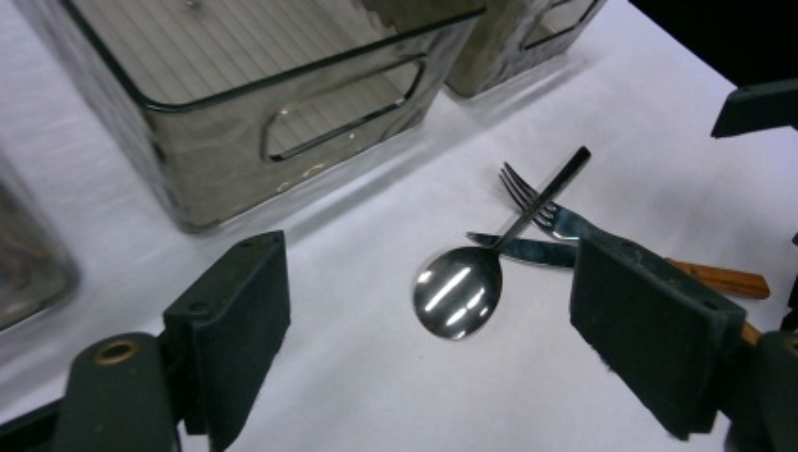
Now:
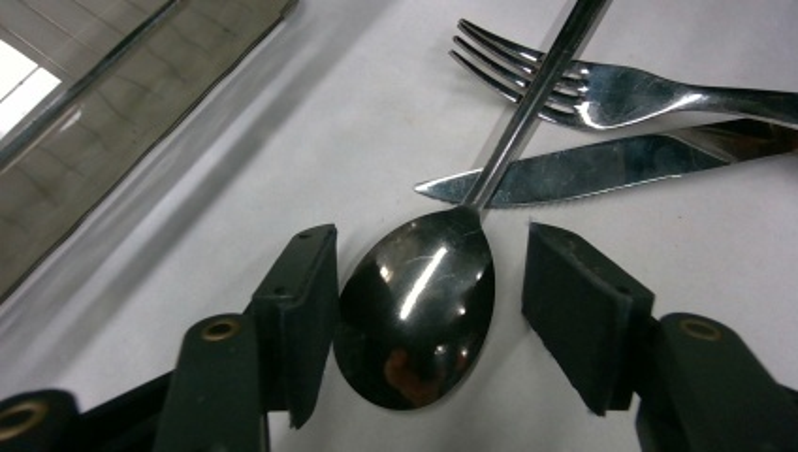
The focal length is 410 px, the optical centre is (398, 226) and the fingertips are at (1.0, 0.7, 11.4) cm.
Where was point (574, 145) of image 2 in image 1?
[545, 241]
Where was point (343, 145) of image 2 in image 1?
[432, 200]
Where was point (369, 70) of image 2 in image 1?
[451, 168]
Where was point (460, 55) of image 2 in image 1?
[502, 177]
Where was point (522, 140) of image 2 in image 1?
[521, 230]
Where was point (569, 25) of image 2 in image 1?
[552, 185]
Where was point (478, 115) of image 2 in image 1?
[502, 211]
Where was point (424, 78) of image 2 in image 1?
[477, 182]
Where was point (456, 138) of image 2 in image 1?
[489, 217]
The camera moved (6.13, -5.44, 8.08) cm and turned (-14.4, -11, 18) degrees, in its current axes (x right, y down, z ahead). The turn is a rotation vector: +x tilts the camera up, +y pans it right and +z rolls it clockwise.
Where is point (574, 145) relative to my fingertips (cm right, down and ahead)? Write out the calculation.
Match in image 1: (545, 241)
Lens distortion: small
With the camera's turn undone = (545, 241) rotated by (14.4, 11, -18) degrees = (628, 67)
Shift in y = 67 - 145 = -78 px
Pixels from centre = 67 - 226 = -159 px
Depth = (focal length * move down - pixels from centre * move ahead) / shift = (410 * (-5.44) - (-159) * 8.08) / (-78) = (-2230.4 - (-1284.72)) / (-78) = -945.68 / (-78) = 12.1 cm
Right of the camera = (x - centre x) * depth / focal length = (574 - 398) * 12.1 / 410 = 5.2 cm
Down from the camera = (y - centre y) * depth / focal length = (145 - 226) * 12.1 / 410 = -2.4 cm
From the fingertips = (right, down, depth) - fingertips = (5.2, -2.4, 12.1) - (1.0, 0.7, 11.4) = (4.2, -3.1, 0.7) cm
Between the fingers? no
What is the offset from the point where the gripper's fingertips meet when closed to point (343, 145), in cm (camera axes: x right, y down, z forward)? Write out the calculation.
Match in image 1: (432, 200)
Lens distortion: small
With the camera's turn undone = (432, 200) rotated by (14.4, 11, -18) degrees = (489, 68)
Shift in x = 489 - 343 = 146 px
Pixels from centre = 489 - 398 = 91 px
Depth = (focal length * move right - pixels from centre * move ahead) / shift = (410 * 6.13 - 91 * 8.08) / 146 = (2513.3 - 735.28) / 146 = 1778.02 / 146 = 12.2 cm
Right of the camera = (x - centre x) * depth / focal length = (343 - 398) * 12.2 / 410 = -1.6 cm
Down from the camera = (y - centre y) * depth / focal length = (145 - 226) * 12.2 / 410 = -2.4 cm
From the fingertips = (right, down, depth) - fingertips = (-1.6, -2.4, 12.2) - (1.0, 0.7, 11.4) = (-2.6, -3.1, 0.8) cm
Between the fingers? no
